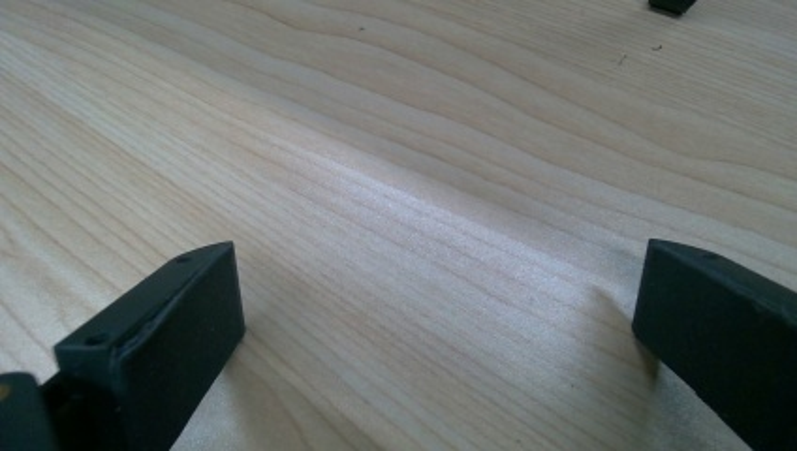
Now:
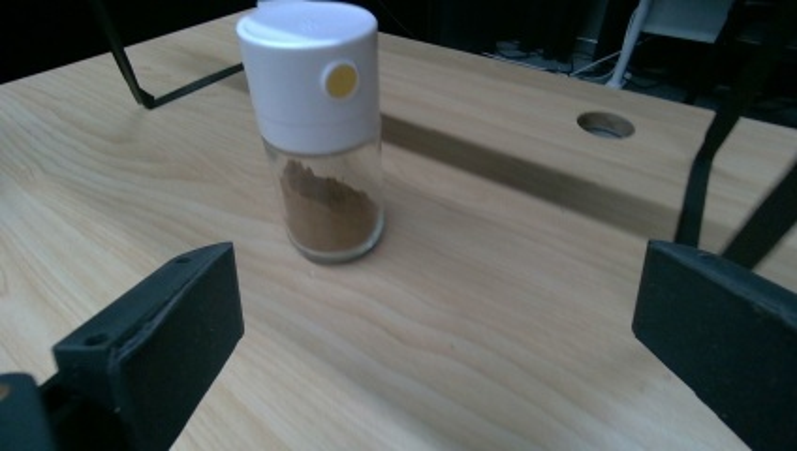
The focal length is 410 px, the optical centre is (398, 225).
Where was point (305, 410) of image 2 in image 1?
[194, 225]
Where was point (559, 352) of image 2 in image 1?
[506, 148]
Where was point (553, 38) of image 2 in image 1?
out of view
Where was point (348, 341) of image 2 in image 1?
[249, 148]
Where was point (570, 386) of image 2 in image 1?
[515, 183]
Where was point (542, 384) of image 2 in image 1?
[482, 183]
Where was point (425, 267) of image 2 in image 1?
[350, 59]
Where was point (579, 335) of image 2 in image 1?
[534, 128]
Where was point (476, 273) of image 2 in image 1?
[413, 63]
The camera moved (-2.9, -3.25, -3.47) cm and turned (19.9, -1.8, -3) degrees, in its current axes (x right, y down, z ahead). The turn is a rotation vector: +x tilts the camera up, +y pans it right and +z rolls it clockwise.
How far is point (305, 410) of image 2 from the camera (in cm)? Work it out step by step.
In image 1: (194, 225)
Lens distortion: small
With the camera's turn undone = (194, 225) rotated by (-19.9, 1.8, 3) degrees = (195, 361)
Disparity in x = 195 - 305 = -110 px
Pixels from centre = 195 - 398 = -203 px
Depth = (focal length * move right - pixels from centre * move ahead) / disparity = (410 * (-2.9) - (-203) * (-3.47)) / (-110) = (-1189 - 704.41) / (-110) = -1893.41 / (-110) = 17.2 cm
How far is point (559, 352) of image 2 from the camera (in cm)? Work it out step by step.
In image 1: (506, 148)
Lens distortion: small
With the camera's turn undone = (506, 148) rotated by (-19.9, 1.8, 3) degrees = (520, 298)
Disparity in y = 298 - 352 = -54 px
Pixels from centre = 298 - 225 = 73 px
Depth = (focal length * move down - pixels from centre * move ahead) / disparity = (410 * (-3.25) - 73 * (-3.47)) / (-54) = (-1332.5 - (-253.31)) / (-54) = -1079.19 / (-54) = 20.0 cm
